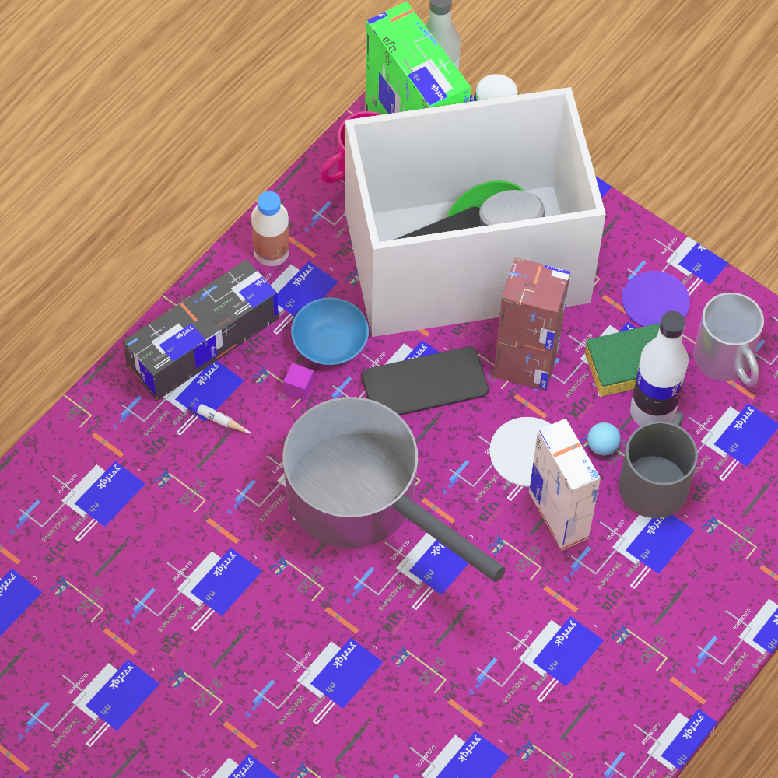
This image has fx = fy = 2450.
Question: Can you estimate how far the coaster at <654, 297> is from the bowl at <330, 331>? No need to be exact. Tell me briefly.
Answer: Roughly 0.4 m.

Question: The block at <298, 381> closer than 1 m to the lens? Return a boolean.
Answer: false

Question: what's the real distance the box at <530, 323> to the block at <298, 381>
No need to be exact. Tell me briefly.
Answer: ~0.3 m

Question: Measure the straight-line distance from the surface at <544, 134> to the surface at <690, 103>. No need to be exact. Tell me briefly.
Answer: Roughly 1.1 m in a straight line.

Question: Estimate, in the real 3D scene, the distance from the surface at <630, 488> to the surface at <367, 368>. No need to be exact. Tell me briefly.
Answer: Looks like 0.4 m.

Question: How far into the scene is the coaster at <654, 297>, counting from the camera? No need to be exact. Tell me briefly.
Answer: Somewhere near 3.3 m.

